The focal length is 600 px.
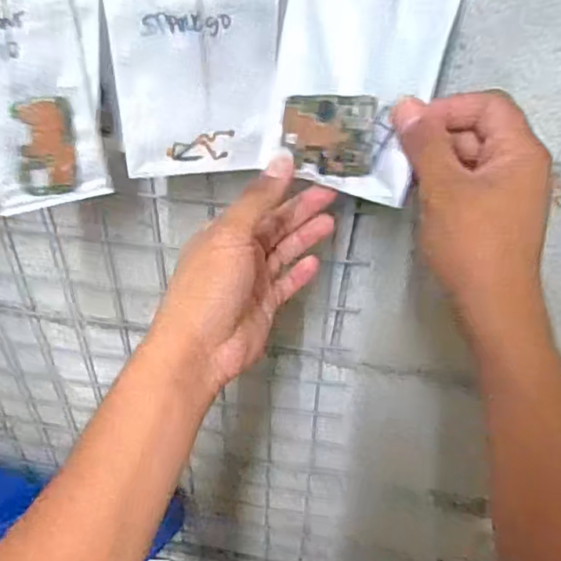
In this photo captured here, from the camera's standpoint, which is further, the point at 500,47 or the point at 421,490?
the point at 421,490

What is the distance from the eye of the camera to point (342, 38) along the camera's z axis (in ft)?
1.283

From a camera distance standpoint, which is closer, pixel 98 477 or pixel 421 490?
pixel 98 477

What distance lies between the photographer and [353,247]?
562mm

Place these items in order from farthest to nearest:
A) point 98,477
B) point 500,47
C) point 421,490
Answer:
point 421,490 → point 500,47 → point 98,477

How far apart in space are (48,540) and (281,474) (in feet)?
1.721

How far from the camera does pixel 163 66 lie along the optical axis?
39.9 cm

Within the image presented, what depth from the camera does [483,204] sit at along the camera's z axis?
1.111 ft

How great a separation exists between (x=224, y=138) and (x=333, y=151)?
85 millimetres

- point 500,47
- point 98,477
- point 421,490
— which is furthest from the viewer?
point 421,490

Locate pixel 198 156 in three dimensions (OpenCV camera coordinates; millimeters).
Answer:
(-62, -88, 443)

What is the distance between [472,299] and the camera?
340mm

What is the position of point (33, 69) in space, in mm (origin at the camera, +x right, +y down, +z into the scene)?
(-161, -134, 390)

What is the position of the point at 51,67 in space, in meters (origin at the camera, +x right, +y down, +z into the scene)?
(-0.151, -0.137, 0.395)

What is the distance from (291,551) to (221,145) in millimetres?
715

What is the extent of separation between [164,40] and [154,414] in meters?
0.233

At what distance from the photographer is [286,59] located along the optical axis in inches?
16.05

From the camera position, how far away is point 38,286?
2.109ft

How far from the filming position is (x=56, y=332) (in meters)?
0.678

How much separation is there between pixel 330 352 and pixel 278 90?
306 millimetres

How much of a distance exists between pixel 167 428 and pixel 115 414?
30mm

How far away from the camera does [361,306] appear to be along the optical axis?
59.7cm
